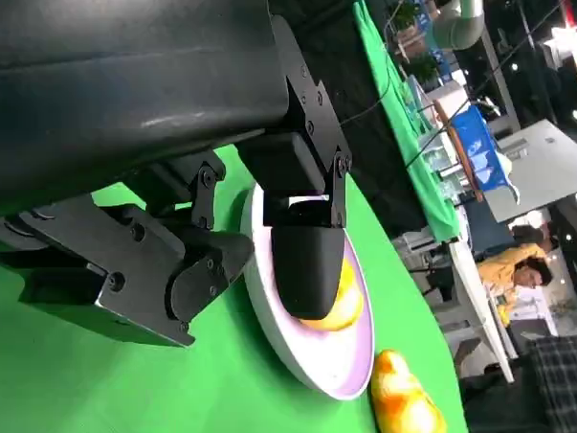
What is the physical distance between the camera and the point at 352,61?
2.819ft

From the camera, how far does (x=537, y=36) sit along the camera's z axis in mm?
4759

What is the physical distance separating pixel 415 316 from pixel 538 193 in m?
0.923

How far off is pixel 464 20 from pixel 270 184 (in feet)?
5.085

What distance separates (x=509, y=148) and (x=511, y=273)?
5.854 feet

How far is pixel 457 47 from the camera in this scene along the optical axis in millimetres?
1450

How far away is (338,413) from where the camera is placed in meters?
0.295

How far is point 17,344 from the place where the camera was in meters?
0.130

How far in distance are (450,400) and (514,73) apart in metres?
5.629

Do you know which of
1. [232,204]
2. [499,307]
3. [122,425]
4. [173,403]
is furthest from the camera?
[499,307]

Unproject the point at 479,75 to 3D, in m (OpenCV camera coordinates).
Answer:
(2.617, -1.940, 5.086)

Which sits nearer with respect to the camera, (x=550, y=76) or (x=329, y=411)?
(x=329, y=411)

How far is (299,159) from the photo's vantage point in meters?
0.134

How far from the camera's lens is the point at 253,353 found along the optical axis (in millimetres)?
236

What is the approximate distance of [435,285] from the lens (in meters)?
3.011

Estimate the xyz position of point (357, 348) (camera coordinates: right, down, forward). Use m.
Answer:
(0.063, 0.121, 0.342)

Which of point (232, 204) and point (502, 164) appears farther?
point (502, 164)

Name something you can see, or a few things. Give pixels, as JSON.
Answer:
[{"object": "plate", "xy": [300, 360]}]
